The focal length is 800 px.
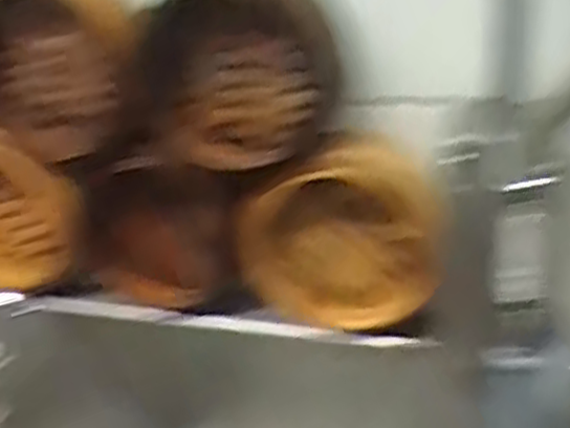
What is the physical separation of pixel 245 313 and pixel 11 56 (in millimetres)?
281

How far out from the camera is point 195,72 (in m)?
0.603

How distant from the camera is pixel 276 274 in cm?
64.8

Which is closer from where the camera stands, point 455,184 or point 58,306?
point 455,184

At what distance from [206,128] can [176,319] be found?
16.3 centimetres

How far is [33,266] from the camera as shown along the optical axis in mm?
727

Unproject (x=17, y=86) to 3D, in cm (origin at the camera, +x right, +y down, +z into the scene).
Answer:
(-22.0, -10.5, 64.8)

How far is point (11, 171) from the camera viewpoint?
27.19 inches

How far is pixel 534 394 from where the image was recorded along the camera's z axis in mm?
598

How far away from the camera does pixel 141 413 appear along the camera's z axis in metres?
0.952

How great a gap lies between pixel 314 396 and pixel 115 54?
0.356 metres

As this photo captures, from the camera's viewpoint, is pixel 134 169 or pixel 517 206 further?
pixel 134 169

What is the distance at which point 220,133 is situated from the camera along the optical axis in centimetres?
60.2

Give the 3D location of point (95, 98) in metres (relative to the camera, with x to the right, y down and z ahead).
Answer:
(-0.148, -0.091, 0.620)

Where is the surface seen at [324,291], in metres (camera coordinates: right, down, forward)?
(0.031, 0.061, 0.629)

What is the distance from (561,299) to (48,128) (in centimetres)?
42.4

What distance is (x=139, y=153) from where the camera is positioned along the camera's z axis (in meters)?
0.610

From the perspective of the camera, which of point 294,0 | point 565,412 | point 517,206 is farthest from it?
point 565,412

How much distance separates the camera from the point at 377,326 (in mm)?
613

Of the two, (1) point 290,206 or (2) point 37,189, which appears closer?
(1) point 290,206

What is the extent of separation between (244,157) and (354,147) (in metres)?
0.081

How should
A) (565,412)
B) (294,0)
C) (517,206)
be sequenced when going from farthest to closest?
(565,412)
(294,0)
(517,206)

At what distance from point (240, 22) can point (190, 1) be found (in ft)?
0.252
